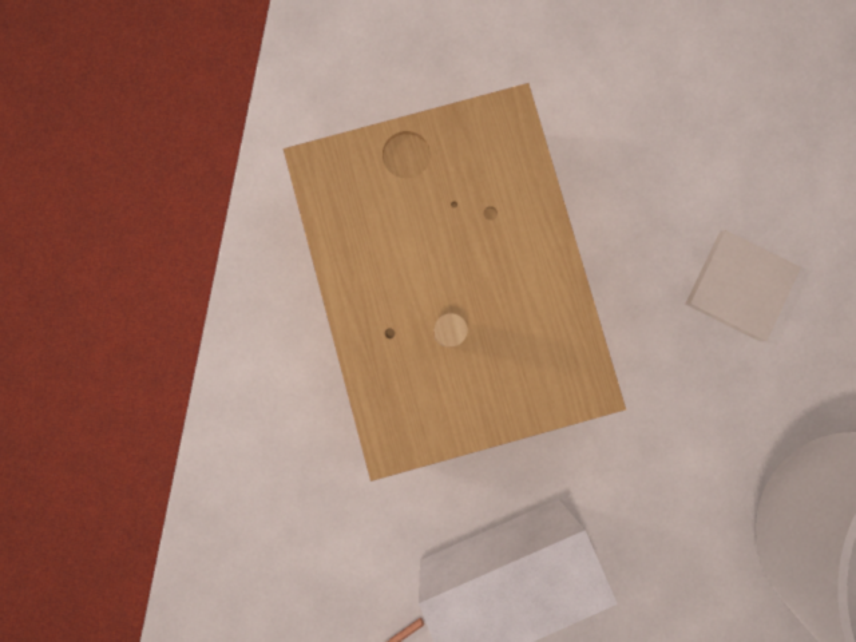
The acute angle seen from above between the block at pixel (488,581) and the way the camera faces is 67 deg.
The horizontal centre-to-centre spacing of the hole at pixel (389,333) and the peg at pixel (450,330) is 3.3 cm.
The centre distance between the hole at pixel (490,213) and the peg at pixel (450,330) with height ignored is 7.5 cm.
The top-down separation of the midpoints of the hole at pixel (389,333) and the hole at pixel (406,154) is 10.7 cm.
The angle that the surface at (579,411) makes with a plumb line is 90 deg.
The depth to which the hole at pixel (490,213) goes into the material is 0.3 cm.
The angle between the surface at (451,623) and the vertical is 90 deg.
